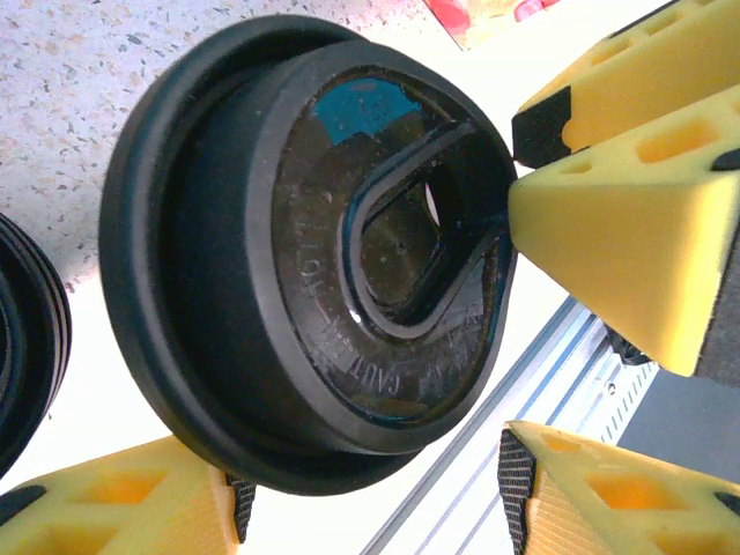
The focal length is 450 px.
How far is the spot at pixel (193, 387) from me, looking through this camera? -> About 6.1 centimeters.
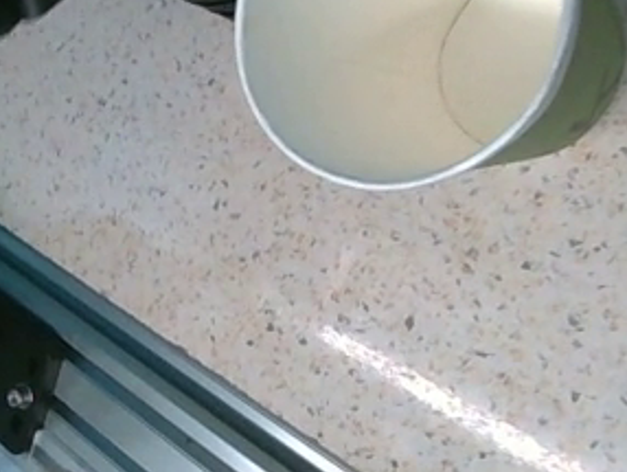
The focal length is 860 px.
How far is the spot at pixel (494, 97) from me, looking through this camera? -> About 30.4 centimeters.
